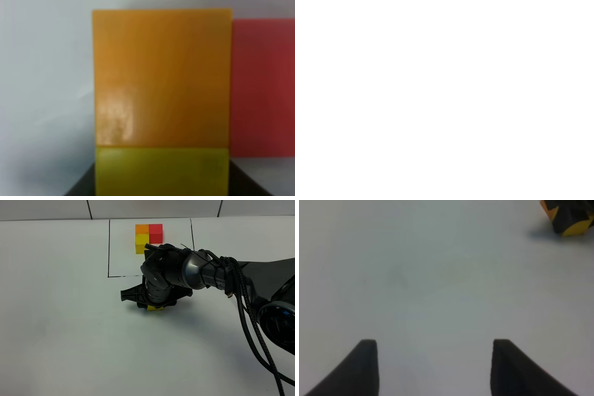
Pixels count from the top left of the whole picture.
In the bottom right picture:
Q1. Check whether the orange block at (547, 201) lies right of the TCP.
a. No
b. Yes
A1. b

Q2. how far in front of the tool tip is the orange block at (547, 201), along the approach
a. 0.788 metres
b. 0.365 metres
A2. b

